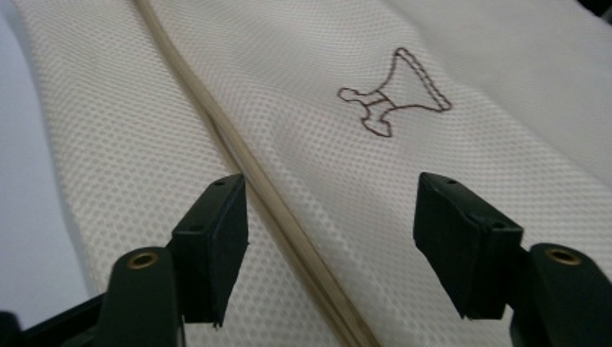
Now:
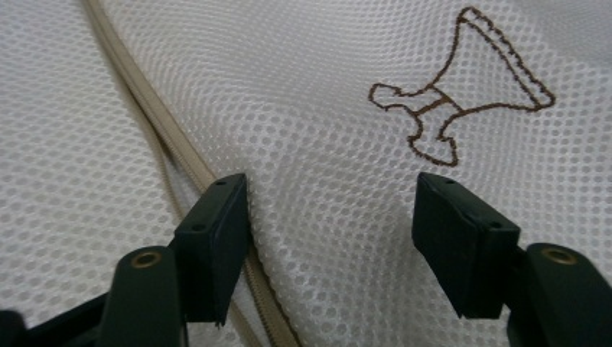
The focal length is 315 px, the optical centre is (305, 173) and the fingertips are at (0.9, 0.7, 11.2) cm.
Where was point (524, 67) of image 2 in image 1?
[434, 86]
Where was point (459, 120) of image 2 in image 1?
[393, 112]
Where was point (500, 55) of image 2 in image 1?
[419, 77]
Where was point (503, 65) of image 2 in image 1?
[421, 84]
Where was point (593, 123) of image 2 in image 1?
[477, 123]
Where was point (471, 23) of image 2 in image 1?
[402, 57]
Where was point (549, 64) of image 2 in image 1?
[447, 86]
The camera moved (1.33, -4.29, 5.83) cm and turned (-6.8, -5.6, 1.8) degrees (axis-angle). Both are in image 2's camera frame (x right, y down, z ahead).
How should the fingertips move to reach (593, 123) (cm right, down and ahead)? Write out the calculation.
Same point in image 1: (477, 123)
Lens distortion: small
Without the rotation = (477, 123) rotated by (6.8, 5.6, -1.8) degrees = (523, 73)
Shift in x = 523 - 593 = -70 px
Pixels from centre = 523 - 305 = 218 px
Depth = (focal length × move right - pixels from centre × move ahead) / shift = (315 × 1.33 - 218 × 5.83) / (-70) = (418.95 - 1270.94) / (-70) = -851.99 / (-70) = 12.2 cm
Right of the camera ≈ 11.3 cm
Down from the camera ≈ -1.9 cm
From the fingertips = (right, down, depth) - fingertips = (11.3, -1.9, 12.2) - (0.9, 0.7, 11.2) = (10.4, -2.6, 1.0) cm
Would closing now pinch that exact spot? no
